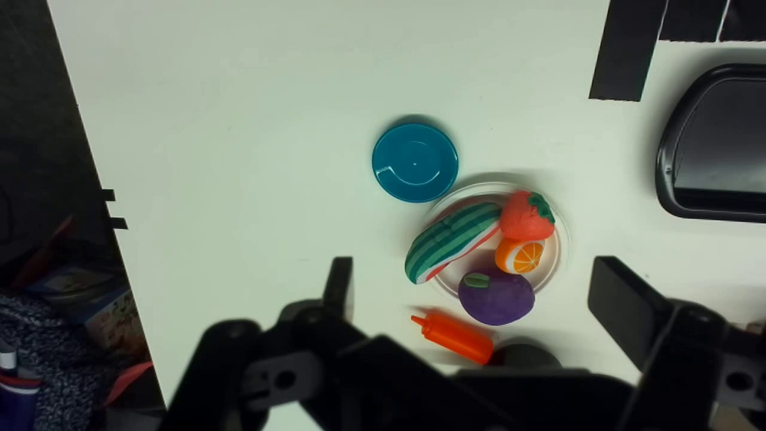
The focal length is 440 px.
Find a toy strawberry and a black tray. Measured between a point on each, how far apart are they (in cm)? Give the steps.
Toy strawberry: at (528, 220), depth ≈ 46.0 cm
Black tray: at (711, 154), depth ≈ 45.5 cm
Gap in the image plane ≈ 20.0 cm
Depth gap = 46.0 - 45.5 = 0.5 cm
Straight-line distance = sqrt(gap in the image plane^2 + depth gap^2) = sqrt(20.0^2 + 0.5^2) = 20.0 cm
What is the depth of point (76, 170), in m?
1.494
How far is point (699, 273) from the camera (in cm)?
52.7
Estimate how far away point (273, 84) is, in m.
0.501
